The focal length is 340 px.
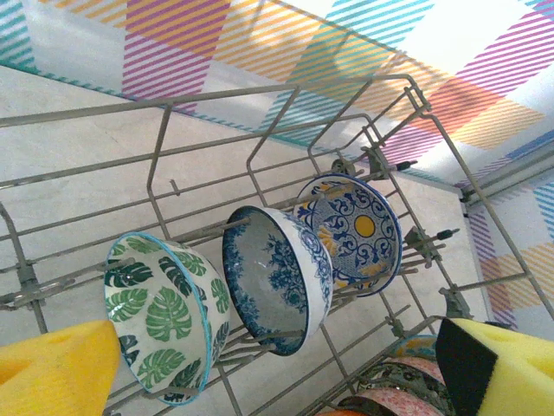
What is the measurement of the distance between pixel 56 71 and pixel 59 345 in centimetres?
39.9

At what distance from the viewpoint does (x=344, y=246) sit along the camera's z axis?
0.372 m

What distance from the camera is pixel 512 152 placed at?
0.530 m

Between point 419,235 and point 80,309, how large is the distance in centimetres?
34.9

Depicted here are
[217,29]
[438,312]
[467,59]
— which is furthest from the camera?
[438,312]

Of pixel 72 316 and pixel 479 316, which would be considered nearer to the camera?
pixel 72 316

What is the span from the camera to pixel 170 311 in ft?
0.938

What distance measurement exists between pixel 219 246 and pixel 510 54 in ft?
1.234

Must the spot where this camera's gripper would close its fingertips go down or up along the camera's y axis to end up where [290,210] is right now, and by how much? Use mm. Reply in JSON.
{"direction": "up", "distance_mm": 34}

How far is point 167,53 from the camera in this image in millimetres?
357

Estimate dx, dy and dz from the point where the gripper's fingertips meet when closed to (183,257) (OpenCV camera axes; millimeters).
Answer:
(-58, -4, 122)

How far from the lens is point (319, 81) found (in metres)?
0.390

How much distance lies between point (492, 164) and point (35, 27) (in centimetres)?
64.5

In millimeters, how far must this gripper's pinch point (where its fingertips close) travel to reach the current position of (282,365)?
281

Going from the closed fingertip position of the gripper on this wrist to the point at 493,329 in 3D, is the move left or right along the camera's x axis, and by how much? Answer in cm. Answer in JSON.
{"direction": "right", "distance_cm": 5.2}

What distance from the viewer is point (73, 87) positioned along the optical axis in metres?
0.369

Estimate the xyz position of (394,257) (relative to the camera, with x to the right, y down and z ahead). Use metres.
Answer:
(0.107, 0.043, 0.300)

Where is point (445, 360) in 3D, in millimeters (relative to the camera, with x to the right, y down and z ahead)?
(46, 40, 90)

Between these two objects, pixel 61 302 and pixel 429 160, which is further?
pixel 429 160

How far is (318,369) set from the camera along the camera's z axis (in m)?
0.357

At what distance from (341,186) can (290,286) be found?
0.361 ft

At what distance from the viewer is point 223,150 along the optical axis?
0.419 meters

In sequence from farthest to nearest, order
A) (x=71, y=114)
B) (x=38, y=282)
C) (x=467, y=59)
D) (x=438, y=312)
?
(x=438, y=312) → (x=467, y=59) → (x=38, y=282) → (x=71, y=114)

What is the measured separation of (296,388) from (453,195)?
1.373 ft

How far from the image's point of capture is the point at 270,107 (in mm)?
430

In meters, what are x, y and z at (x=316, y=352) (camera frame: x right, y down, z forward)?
(0.047, 0.154, 0.365)
